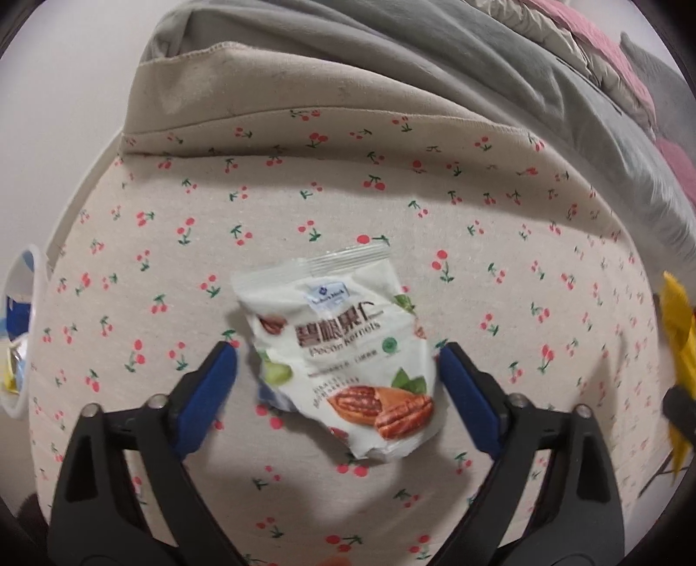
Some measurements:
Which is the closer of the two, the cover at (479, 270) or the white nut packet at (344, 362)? white nut packet
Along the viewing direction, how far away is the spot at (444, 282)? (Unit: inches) 5.3
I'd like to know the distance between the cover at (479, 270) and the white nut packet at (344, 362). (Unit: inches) 3.7
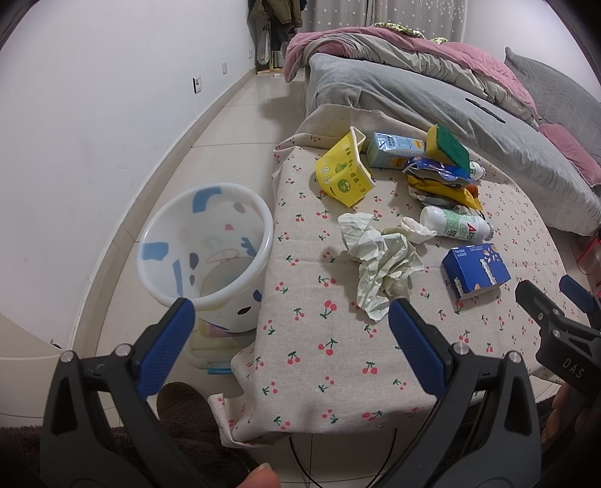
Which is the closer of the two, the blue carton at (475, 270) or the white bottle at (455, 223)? blue carton
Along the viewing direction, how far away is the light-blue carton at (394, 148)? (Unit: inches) 11.8
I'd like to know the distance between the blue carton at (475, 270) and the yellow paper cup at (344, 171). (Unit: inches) 7.7
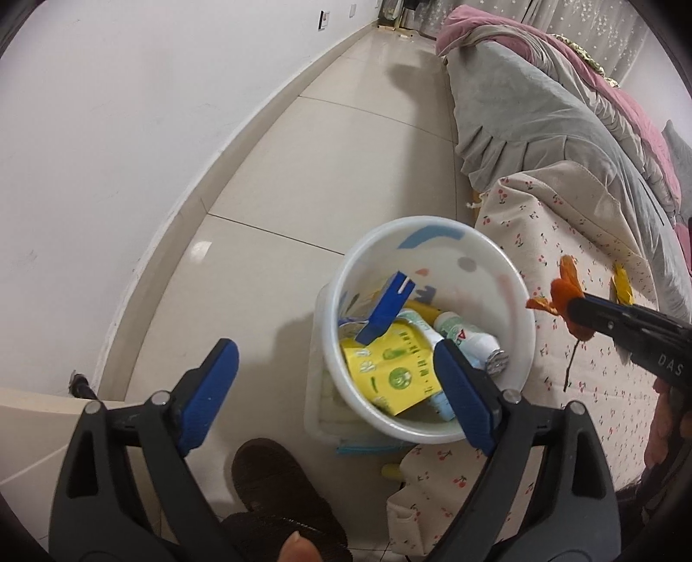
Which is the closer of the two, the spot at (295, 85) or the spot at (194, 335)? spot at (194, 335)
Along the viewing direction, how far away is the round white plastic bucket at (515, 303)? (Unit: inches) 7.9
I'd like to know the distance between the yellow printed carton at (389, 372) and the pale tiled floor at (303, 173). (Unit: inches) 22.1
